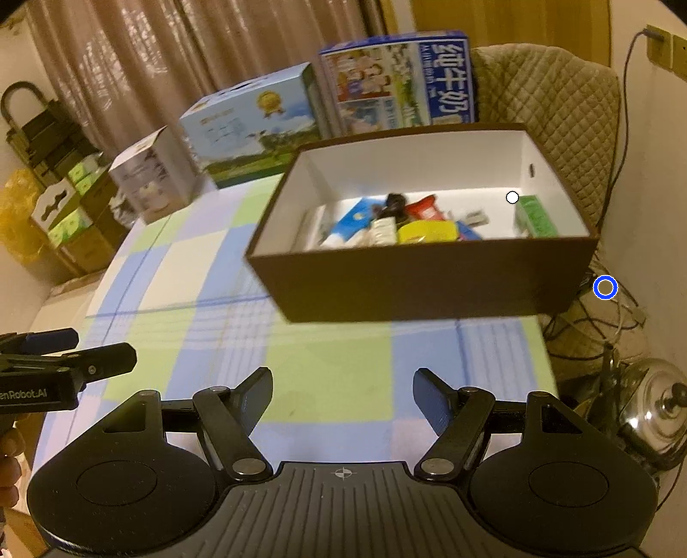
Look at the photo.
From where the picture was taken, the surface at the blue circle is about 63 cm away.
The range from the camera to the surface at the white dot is 43 cm.
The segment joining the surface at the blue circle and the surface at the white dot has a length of 48 cm.
